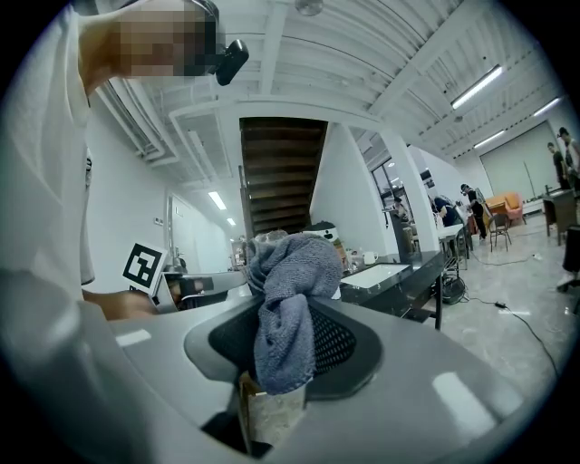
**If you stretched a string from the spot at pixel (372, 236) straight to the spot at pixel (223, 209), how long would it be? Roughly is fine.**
About 3.7 meters.

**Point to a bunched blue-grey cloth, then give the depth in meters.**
(285, 300), 0.1 meters

